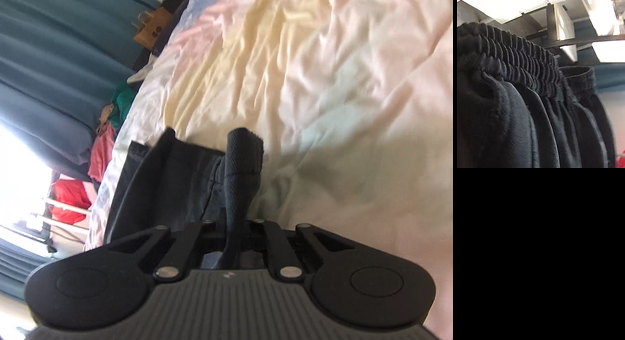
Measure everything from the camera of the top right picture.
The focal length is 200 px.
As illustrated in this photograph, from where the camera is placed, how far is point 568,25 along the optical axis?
1598 mm

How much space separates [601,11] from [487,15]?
703mm

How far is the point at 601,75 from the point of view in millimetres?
1740

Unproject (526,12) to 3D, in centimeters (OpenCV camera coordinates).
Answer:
(-8.4, -44.1, 117.5)

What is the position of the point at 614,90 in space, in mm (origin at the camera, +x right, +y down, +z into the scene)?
(652, 33, 1710)

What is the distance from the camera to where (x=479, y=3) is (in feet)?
3.41

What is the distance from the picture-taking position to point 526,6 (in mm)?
1115

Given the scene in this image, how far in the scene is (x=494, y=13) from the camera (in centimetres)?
115.5

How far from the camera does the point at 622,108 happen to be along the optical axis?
171.0 cm

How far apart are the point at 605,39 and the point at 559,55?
0.38 meters

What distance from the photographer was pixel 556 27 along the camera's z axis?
4.236 feet

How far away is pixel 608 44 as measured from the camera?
1166 mm

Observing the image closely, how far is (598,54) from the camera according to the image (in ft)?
4.39

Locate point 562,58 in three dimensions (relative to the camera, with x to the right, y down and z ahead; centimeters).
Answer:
(15.9, -19.3, 147.6)
